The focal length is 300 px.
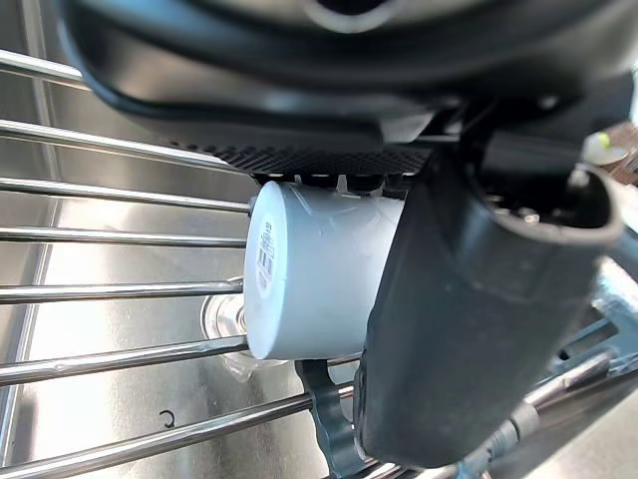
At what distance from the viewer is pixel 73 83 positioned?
0.497 feet

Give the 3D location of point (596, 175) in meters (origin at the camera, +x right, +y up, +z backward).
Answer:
(0.038, 0.012, -0.042)

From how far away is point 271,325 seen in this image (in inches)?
3.32

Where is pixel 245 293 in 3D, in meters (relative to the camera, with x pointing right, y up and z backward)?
(-0.034, -0.015, -0.115)

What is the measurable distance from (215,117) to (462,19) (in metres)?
0.04

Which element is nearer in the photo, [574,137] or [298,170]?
[574,137]

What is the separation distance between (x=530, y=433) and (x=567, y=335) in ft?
0.30

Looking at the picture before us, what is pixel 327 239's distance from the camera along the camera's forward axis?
82mm

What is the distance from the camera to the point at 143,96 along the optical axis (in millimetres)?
45

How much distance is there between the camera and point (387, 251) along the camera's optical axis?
8.5cm

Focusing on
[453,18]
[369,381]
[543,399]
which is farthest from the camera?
[543,399]

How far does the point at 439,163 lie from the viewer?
0.05m

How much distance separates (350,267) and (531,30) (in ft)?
0.20

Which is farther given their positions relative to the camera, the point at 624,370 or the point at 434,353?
the point at 624,370

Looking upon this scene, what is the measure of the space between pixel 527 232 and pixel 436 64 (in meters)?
0.02

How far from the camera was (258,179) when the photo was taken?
10.5cm

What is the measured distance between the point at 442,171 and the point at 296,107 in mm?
24

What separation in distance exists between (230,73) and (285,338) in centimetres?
6.4

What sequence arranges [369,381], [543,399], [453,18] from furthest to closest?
[543,399] → [369,381] → [453,18]

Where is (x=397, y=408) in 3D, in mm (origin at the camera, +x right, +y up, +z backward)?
(13, -31, -60)

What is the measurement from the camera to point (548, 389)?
0.14 meters

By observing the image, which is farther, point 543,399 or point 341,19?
point 543,399

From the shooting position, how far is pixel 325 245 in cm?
8.2
